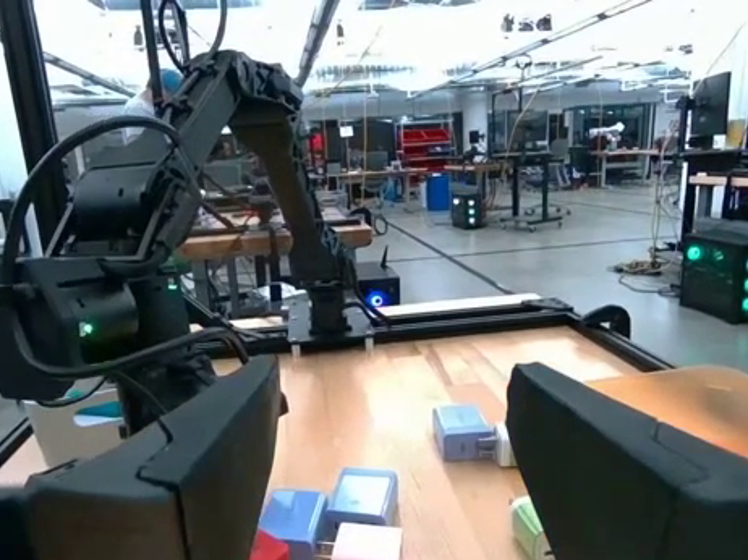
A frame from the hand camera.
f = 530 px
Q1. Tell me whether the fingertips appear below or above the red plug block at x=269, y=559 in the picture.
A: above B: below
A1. A

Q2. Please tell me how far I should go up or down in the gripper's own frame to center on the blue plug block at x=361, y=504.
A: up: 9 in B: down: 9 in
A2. B

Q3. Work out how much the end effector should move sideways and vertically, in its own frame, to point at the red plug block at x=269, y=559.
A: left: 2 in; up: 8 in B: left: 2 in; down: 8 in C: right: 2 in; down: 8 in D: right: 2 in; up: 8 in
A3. B

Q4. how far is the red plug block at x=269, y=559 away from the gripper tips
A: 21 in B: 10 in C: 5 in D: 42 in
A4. B

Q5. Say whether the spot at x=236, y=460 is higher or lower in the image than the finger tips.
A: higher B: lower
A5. B

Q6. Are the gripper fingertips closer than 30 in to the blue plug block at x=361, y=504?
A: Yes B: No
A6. A

